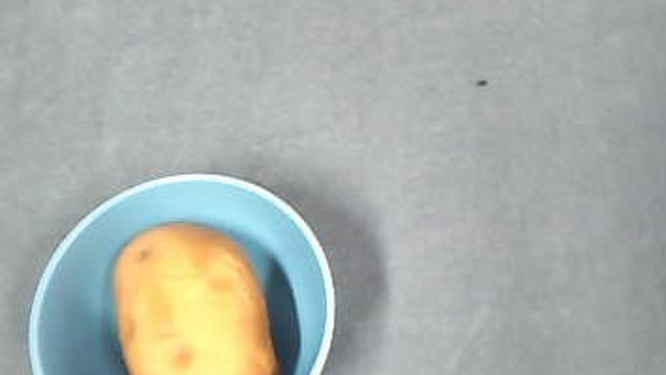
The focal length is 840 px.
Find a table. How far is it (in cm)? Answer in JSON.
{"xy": [642, 147], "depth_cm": 38.5}
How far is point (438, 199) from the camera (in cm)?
38.8
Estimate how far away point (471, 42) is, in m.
0.416
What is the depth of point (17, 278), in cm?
40.1
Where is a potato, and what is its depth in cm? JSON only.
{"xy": [196, 329], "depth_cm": 31.9}
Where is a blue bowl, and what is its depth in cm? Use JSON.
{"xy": [74, 300], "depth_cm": 34.7}
